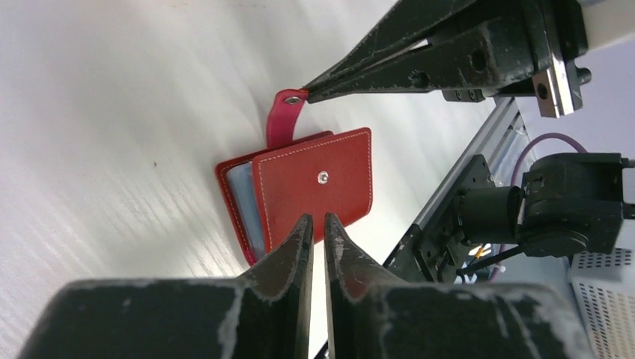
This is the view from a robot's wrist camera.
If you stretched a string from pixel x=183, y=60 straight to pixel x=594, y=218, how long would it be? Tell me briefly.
Pixel x=183, y=60 and pixel x=594, y=218 are 0.326m apart.
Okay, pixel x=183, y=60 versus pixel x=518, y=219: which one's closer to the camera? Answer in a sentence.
Out of pixel x=183, y=60 and pixel x=518, y=219, closest to the camera is pixel x=183, y=60.
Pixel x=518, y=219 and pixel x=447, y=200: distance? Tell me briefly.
From pixel x=518, y=219 to pixel x=447, y=200 it is 0.074m.
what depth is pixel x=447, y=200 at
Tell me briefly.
Measured from the camera, pixel x=447, y=200 is 0.364m away.
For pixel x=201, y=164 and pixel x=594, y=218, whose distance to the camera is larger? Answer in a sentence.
Of pixel x=201, y=164 and pixel x=594, y=218, the camera is farther from pixel x=594, y=218.
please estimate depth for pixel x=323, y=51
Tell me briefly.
The picture puts pixel x=323, y=51 at a depth of 0.275m.
